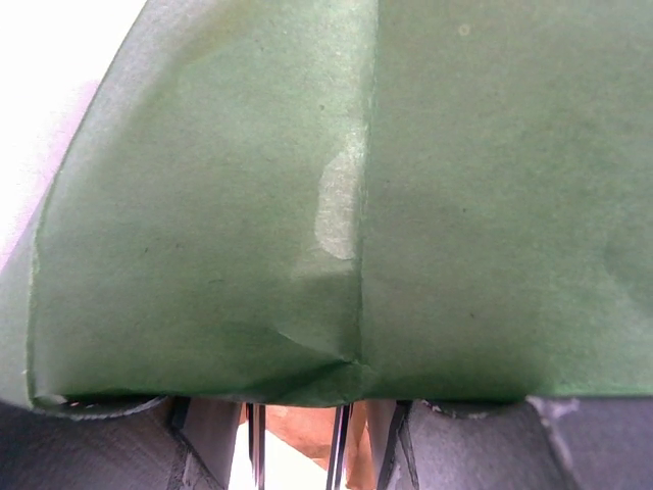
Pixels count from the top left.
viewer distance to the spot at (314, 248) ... 8cm.
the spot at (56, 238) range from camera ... 8cm.
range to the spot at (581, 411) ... 3cm.
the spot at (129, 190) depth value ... 8cm.
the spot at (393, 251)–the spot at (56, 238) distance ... 7cm.
